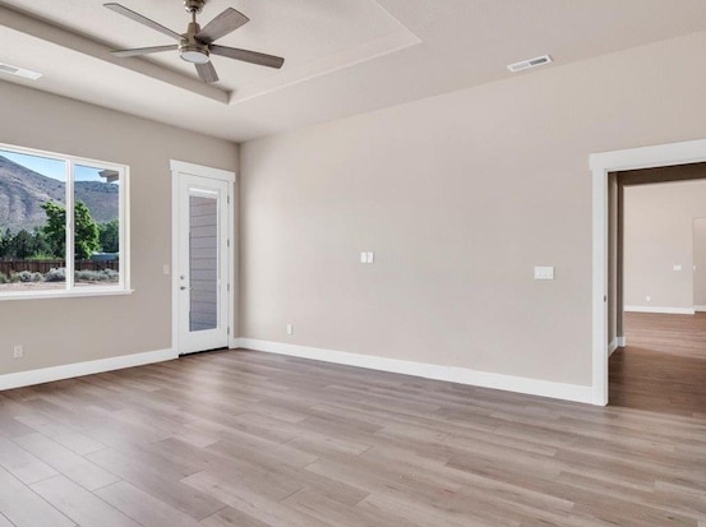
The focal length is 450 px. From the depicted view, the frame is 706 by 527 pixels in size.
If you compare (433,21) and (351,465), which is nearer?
(351,465)

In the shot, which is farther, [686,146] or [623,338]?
[623,338]

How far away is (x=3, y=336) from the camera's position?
4.49m

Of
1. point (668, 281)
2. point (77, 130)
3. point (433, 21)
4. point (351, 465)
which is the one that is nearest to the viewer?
point (351, 465)

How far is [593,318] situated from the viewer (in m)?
4.10

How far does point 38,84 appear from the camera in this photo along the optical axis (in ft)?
15.0

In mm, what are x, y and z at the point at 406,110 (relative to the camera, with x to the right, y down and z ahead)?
(609, -1740, 5198)

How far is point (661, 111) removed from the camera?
3834 millimetres

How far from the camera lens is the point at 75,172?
5131 mm

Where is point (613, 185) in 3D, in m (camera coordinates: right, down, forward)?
(3.48, -1.04, 6.14)

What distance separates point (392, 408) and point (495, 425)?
0.88m

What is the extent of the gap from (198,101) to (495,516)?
4.85 m

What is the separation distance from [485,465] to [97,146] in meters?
5.19

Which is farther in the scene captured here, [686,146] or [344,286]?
[344,286]

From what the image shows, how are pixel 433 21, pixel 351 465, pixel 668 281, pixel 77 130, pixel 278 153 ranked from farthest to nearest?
pixel 668 281 → pixel 278 153 → pixel 77 130 → pixel 433 21 → pixel 351 465

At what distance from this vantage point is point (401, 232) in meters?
5.26

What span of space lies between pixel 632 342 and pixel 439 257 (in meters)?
4.40

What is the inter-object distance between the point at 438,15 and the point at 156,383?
434 centimetres

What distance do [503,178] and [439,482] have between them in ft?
10.0

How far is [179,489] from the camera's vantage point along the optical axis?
2.52 metres

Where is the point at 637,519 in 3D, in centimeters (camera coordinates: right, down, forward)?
(140, 126, 224)

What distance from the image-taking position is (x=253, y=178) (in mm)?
6722

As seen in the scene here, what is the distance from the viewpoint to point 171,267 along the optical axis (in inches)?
236
